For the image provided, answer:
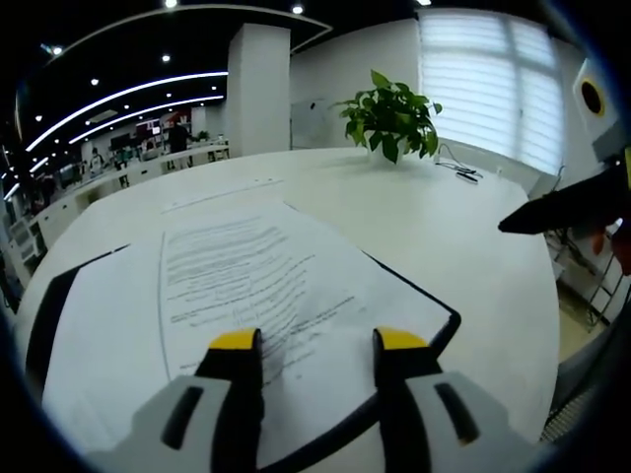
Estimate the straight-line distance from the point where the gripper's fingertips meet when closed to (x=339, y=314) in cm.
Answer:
2.0

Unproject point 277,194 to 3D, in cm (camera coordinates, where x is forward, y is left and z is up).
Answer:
(38.2, 7.6, 7.9)

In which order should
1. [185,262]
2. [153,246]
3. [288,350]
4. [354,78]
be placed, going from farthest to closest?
1. [354,78]
2. [153,246]
3. [185,262]
4. [288,350]

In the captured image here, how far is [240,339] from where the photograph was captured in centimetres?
8.3

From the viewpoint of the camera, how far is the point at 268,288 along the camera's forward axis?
154mm

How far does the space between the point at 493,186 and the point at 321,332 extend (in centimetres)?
95.7

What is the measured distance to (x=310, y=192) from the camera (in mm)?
393

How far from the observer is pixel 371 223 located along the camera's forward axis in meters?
0.28

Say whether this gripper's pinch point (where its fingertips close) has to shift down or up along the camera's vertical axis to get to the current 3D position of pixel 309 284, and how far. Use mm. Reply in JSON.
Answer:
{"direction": "up", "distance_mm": 21}

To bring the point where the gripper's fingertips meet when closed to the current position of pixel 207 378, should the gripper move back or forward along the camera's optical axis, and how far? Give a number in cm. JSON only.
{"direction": "back", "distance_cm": 6.3}

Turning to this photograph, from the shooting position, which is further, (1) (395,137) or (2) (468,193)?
(1) (395,137)

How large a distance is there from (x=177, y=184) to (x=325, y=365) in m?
0.64

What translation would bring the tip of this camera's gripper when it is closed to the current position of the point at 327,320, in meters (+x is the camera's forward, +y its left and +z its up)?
(0.012, -0.003, 0.004)

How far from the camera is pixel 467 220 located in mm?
300

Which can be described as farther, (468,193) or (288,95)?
(288,95)

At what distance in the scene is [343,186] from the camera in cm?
43.1

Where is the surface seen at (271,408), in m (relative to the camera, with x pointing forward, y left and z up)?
(0.075, 0.023, -0.085)

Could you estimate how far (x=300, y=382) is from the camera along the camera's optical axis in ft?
0.29

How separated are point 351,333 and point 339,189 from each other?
33.6 cm

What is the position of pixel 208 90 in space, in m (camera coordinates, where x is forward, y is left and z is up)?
(4.532, 3.358, 4.498)

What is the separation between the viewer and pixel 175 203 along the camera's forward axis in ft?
1.20

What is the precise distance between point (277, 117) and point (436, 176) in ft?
8.39

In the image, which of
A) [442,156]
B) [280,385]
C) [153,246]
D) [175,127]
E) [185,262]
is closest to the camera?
[280,385]

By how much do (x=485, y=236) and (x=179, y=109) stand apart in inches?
294.11

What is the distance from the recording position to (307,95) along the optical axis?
9.853 feet

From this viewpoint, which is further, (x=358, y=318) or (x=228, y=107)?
(x=228, y=107)

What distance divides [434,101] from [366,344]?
2.49 metres
